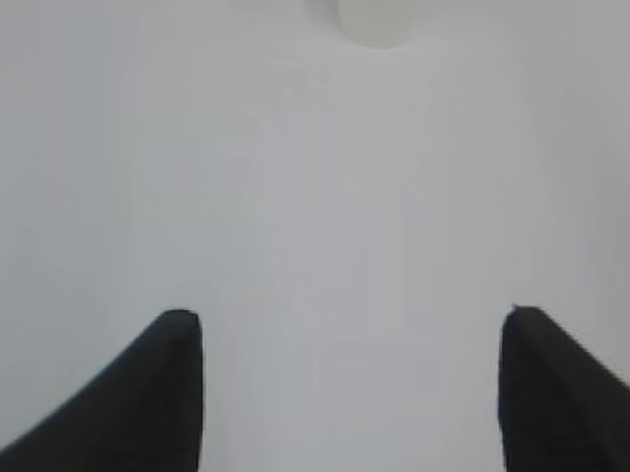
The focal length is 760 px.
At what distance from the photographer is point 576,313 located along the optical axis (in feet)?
1.362

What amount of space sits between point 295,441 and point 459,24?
315mm

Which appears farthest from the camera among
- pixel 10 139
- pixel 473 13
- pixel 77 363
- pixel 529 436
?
pixel 473 13

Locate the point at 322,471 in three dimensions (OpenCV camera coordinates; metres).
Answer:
(0.003, 0.106, 0.361)

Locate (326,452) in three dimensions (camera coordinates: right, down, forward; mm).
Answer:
(6, 99, 366)

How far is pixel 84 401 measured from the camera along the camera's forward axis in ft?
0.309

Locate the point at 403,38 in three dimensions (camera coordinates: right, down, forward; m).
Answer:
(0.060, -0.135, 0.511)

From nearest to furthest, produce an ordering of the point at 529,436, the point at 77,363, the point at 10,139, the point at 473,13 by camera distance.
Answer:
the point at 529,436 → the point at 77,363 → the point at 10,139 → the point at 473,13

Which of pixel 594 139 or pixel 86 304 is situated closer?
pixel 86 304

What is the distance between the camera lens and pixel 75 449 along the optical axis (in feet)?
0.276

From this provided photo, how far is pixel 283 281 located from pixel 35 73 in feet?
0.681

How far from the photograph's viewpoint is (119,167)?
0.441 meters

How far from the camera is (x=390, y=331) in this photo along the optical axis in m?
0.401

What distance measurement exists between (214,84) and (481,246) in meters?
0.194

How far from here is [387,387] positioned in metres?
0.385

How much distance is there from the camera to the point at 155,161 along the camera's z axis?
1.459 ft

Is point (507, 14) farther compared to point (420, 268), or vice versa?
point (507, 14)

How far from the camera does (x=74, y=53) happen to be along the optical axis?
484mm

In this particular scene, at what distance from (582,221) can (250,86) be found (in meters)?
0.219

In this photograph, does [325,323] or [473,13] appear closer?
[325,323]

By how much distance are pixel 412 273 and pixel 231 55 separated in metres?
0.192

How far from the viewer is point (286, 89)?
0.484m

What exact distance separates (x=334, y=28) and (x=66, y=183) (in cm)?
20.8
